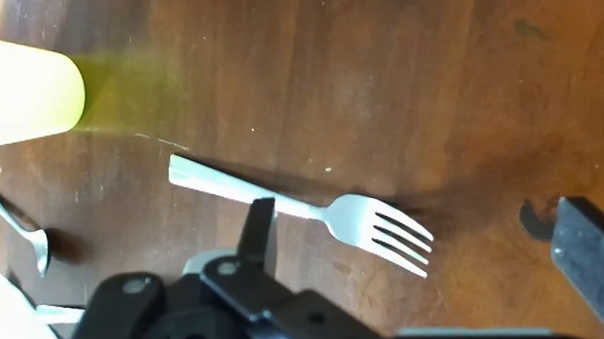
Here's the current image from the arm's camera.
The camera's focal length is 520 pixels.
the point at x=100, y=49 depth ... 365 millimeters
the silver fork at x=351, y=217 depth ... 271 millimeters
the point at x=148, y=51 depth ... 340 millimeters
the point at x=218, y=338 depth ... 117 millimeters
the point at x=85, y=245 depth ... 404 millimeters
the point at x=317, y=155 depth ... 280 millimeters
d(the point at x=593, y=149, the silver fork at x=351, y=217) ... 117 millimeters
camera-to-point at x=593, y=149 distance ... 206 millimeters
